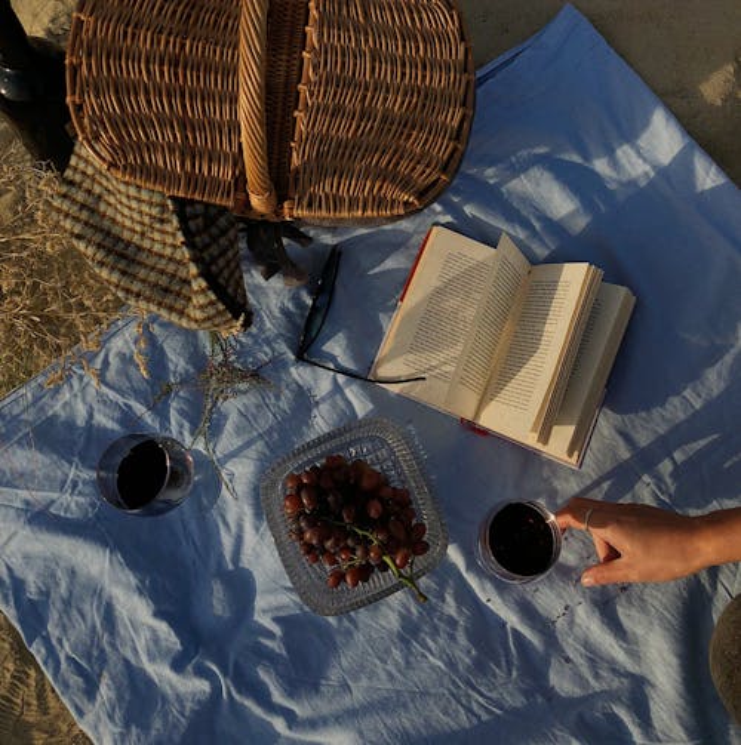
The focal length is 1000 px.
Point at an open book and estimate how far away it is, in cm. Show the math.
Location: (506, 339)
Edges: (402, 295), (603, 381)
Size in pixels = √((603 − 402)² + (381 − 295)²) = 219 px
True size ≈ 25.7 cm
Depth = focal length × true size / size in pixels = 1000 × 25.7 / 219 = 117.4 cm
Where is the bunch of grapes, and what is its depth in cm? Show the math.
Location: (353, 522)
Edges: (286, 477), (426, 597)
Size in pixels = √((426 − 286)² + (597 − 477)²) = 184 px
True size ≈ 19.0 cm
Depth = focal length × true size / size in pixels = 1000 × 19.0 / 184 = 103.3 cm
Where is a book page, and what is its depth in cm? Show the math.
Location: (436, 316)
Edges: (409, 396), (463, 236)
Size in pixels = √((463 − 409)² + (396 − 236)²) = 169 px
True size ≈ 20.0 cm
Depth = focal length × true size / size in pixels = 1000 × 20.0 / 169 = 118.3 cm
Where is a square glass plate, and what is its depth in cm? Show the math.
Location: (397, 473)
Edges: (316, 612), (386, 419)
Size in pixels = √((386 − 316)² + (612 − 419)²) = 205 px
True size ≈ 22.8 cm
Depth = focal length × true size / size in pixels = 1000 × 22.8 / 205 = 111.2 cm
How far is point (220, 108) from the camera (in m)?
0.935
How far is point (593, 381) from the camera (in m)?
1.159
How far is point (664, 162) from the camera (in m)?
1.266
